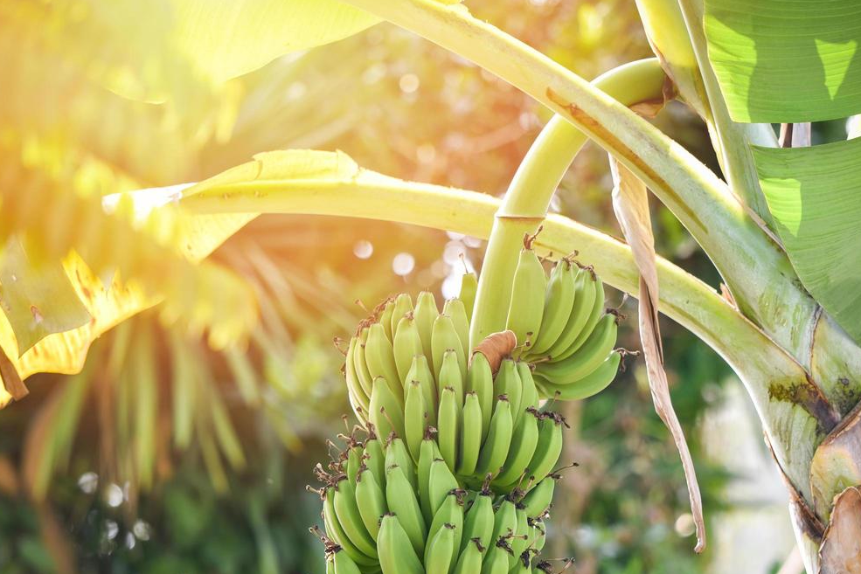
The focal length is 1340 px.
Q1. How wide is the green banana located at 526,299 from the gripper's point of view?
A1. 0.04 m

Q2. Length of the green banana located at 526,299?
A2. 0.12 m

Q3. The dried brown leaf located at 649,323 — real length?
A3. 0.48 m

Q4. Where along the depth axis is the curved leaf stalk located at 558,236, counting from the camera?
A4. 1.67 m

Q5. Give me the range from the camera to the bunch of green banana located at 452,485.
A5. 1.52 m

